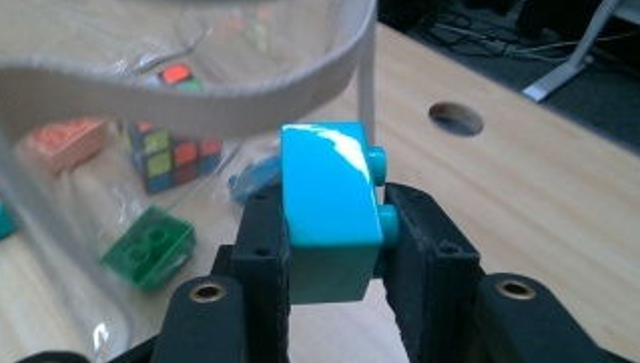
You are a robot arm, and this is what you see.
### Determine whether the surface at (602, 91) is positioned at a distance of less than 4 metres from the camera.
Yes

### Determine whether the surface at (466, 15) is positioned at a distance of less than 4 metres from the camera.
Yes

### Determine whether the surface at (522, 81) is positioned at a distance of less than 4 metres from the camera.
Yes

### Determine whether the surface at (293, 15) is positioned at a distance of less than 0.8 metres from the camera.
Yes

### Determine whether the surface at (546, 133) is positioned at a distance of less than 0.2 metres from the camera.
No

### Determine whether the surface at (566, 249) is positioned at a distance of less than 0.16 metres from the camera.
No

